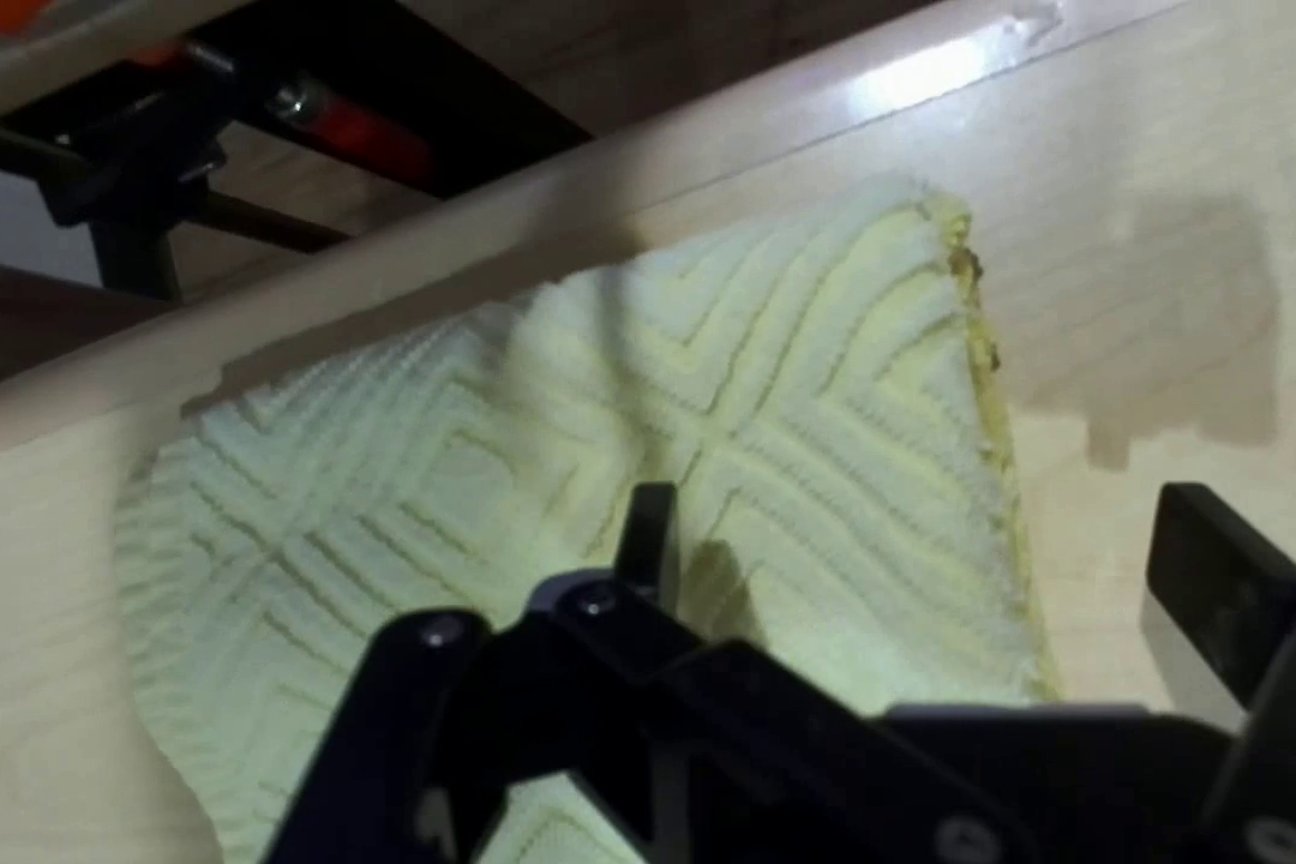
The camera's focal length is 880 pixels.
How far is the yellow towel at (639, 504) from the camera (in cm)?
20.4
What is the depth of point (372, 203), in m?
1.097
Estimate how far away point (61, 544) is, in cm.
26.8
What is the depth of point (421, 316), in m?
0.236
